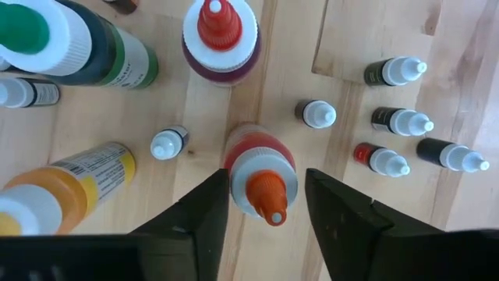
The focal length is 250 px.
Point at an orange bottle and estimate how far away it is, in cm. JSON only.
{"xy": [51, 196], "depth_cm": 10.8}
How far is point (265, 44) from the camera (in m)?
0.183
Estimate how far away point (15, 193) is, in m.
0.102
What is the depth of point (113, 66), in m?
0.117
